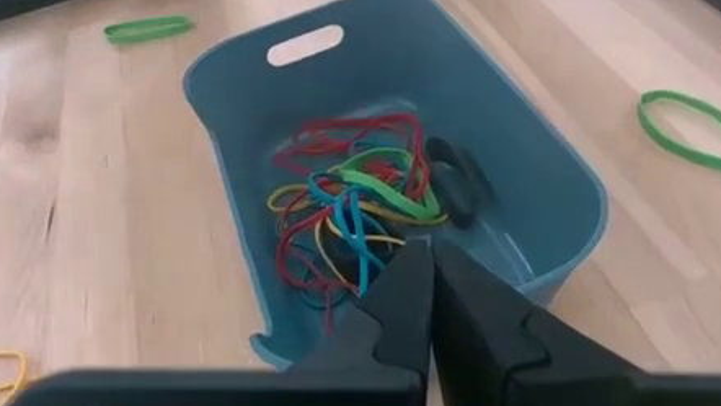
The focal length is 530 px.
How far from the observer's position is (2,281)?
1.054 ft

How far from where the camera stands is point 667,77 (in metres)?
0.333

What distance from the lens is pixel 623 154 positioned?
0.992 feet

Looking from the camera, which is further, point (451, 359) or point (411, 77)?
point (411, 77)

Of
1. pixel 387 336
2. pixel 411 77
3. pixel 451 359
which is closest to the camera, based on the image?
pixel 387 336

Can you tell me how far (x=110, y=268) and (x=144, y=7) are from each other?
28.9 centimetres

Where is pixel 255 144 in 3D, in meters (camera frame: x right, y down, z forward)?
(-0.063, -0.035, 0.318)

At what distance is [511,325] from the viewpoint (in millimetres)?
70

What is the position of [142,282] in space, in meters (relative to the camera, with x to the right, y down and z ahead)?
(-0.123, 0.045, 0.303)

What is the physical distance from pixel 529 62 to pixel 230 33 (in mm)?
245

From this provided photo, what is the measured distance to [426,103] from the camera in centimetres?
31.8

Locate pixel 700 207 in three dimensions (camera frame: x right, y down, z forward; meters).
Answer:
(0.181, 0.003, 0.273)

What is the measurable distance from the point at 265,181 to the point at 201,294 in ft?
0.247

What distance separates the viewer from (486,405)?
0.072 metres

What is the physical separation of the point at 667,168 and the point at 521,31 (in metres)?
0.153

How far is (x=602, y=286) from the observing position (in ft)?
0.840

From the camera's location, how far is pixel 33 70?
458mm

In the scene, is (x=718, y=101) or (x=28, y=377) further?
(x=718, y=101)

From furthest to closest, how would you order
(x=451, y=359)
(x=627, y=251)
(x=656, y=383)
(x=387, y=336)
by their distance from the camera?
(x=627, y=251), (x=451, y=359), (x=387, y=336), (x=656, y=383)

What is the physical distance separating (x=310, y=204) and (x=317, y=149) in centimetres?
4.3

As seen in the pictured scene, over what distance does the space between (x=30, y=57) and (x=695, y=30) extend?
539 millimetres

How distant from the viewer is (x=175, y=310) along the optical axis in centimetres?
28.8
